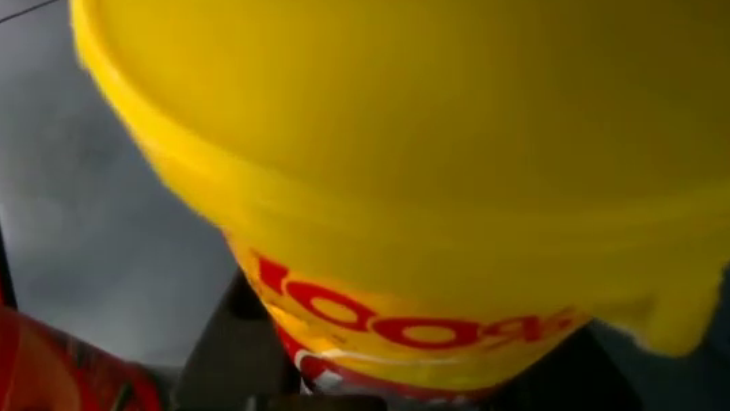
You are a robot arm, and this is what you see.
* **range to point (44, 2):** 42.5 centimeters
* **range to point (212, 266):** 25.2 centimeters
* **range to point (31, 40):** 38.7 centimeters
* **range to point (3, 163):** 30.4 centimeters
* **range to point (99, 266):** 25.6 centimeters
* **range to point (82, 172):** 29.6 centimeters
